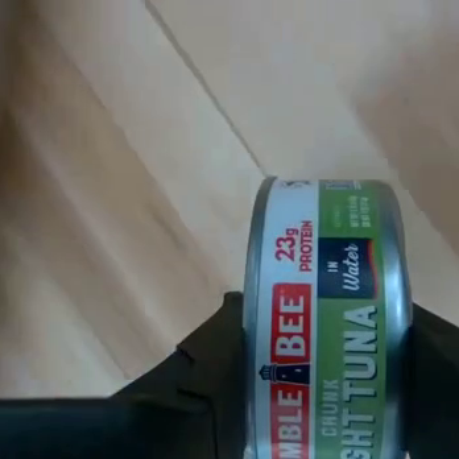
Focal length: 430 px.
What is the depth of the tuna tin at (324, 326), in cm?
8.4
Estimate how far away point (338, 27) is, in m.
0.16
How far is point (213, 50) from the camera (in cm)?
17.0
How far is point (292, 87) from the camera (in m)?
0.16
